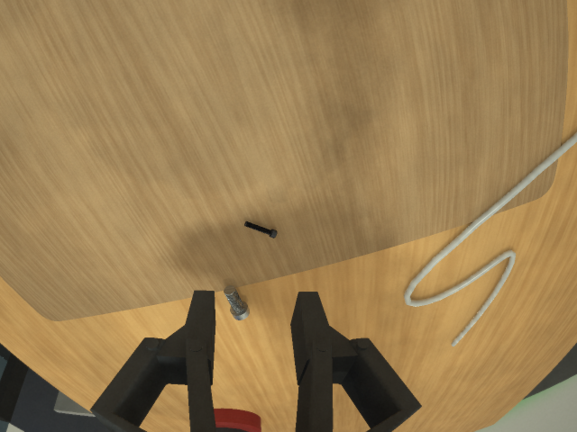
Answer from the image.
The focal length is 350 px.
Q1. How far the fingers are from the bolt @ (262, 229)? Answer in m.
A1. 0.055 metres

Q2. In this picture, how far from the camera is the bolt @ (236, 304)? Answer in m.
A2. 0.219 metres

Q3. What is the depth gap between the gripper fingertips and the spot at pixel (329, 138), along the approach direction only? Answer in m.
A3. 0.057 metres

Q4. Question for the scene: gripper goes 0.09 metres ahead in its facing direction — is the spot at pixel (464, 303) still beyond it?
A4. no

